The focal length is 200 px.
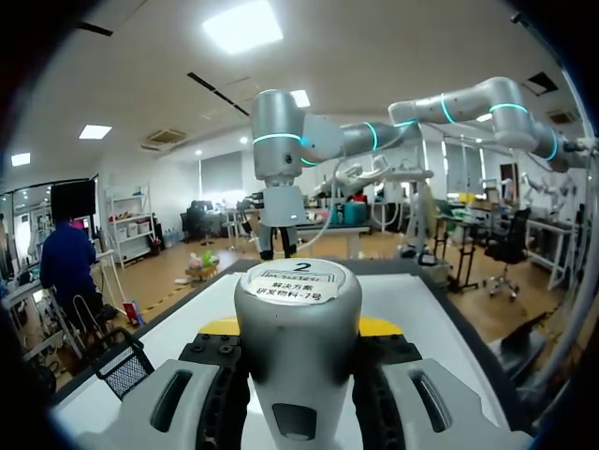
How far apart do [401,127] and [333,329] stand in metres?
0.642

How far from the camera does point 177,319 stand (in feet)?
1.121

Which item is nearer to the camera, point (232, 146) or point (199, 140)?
point (199, 140)

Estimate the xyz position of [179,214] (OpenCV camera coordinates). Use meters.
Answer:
(-3.508, -0.502, 4.748)

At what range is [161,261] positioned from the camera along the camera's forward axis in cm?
324.0

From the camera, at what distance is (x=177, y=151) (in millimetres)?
3959

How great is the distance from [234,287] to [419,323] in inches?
18.36

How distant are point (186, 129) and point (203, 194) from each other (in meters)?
2.308

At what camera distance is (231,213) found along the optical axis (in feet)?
16.199

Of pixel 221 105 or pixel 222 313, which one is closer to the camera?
pixel 222 313

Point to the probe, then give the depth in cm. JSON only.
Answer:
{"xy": [299, 309], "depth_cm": 6.2}

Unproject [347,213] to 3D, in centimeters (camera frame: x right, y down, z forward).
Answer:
(33.4, -14.6, 150.8)

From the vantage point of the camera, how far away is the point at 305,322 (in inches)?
2.39

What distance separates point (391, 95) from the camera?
8.172 feet

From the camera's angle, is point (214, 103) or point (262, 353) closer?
point (262, 353)

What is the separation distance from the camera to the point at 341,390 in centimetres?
7.3

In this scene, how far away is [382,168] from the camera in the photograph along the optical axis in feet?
4.330

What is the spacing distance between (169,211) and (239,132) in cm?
281.8
